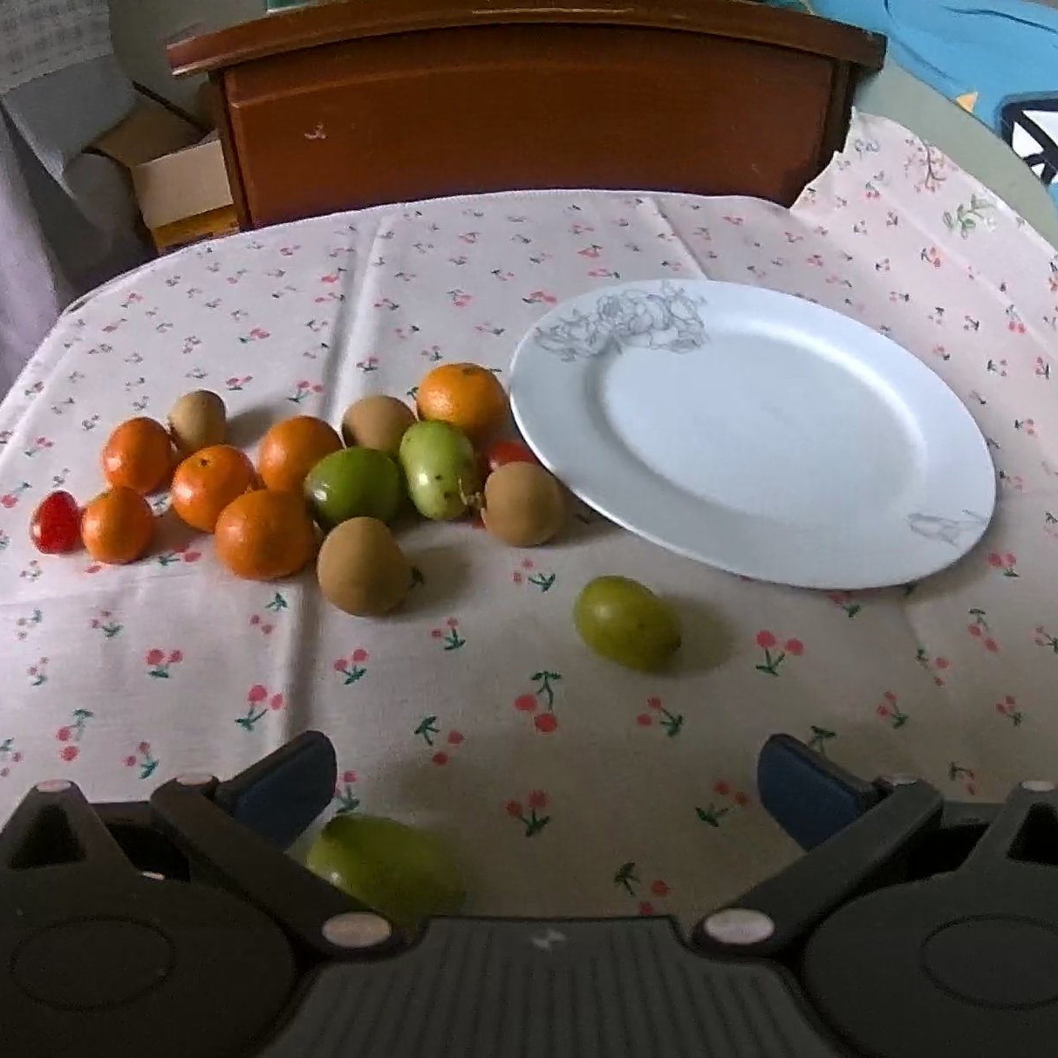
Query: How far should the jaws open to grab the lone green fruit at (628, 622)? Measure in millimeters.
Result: 32
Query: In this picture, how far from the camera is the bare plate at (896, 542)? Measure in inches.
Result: 7.8
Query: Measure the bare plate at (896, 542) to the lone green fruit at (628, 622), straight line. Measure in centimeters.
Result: 10.4
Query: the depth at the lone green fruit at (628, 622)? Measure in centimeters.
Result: 17.4
